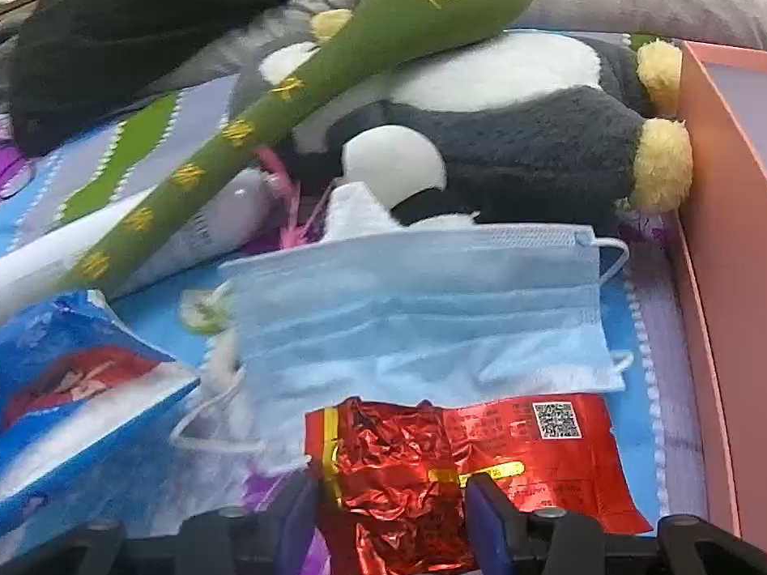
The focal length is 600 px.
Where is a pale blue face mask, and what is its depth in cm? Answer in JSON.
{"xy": [450, 319], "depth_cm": 27.6}
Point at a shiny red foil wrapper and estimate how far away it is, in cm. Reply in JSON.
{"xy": [397, 469], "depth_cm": 15.0}
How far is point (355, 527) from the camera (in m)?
0.14
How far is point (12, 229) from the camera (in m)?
0.43
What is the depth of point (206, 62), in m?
0.54
